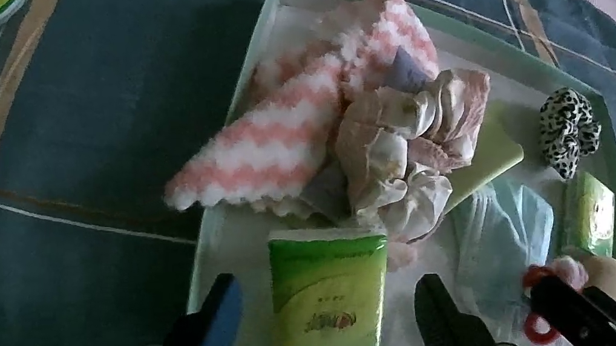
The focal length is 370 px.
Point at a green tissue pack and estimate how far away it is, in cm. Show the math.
Pixel: (325, 274)
Edges: (273, 304), (382, 300)
Size in the image = √((382 - 273)² + (304 - 300)²) = 109 px
Real size ≈ 4.4 cm
Depth = focal length × real size / size in the image = 370 × 4.4 / 109 = 14.9 cm
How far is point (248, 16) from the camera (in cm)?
22.6
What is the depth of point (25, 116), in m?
0.17
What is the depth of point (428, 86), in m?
0.16
